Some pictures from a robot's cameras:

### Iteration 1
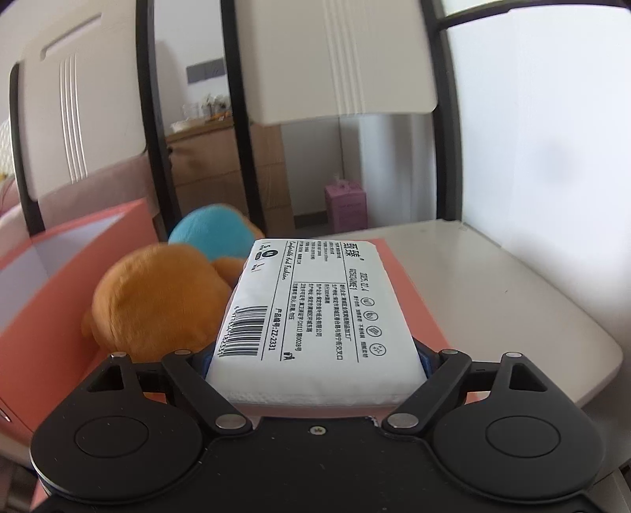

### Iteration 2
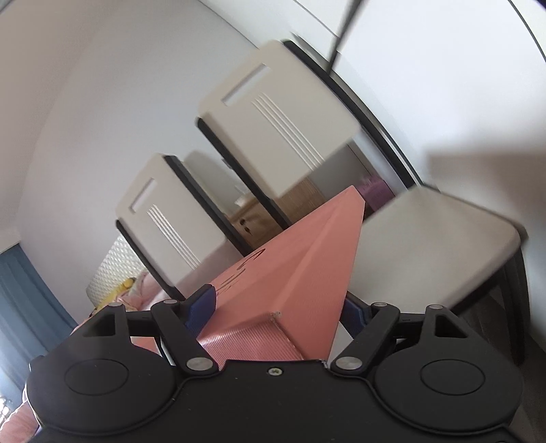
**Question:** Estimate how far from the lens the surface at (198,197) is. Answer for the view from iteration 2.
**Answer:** 0.663 m

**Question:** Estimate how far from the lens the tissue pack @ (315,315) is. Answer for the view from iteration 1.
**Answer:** 0.113 m

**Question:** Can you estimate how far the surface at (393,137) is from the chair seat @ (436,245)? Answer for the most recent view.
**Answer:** 0.291 m

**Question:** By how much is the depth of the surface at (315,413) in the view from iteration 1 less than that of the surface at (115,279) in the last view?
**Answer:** 1.695 m

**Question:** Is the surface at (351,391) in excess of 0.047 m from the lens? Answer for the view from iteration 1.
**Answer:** Yep

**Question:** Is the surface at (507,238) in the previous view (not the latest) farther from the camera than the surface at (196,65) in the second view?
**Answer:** Nope

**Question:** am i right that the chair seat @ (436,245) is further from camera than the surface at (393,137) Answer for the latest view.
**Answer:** Nope

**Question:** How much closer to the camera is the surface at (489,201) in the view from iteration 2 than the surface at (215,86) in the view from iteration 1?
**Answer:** 0.752 m

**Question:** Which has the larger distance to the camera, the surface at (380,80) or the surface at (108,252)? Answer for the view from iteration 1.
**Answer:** The surface at (380,80)

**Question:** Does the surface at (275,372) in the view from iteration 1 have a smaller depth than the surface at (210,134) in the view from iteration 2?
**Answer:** Yep

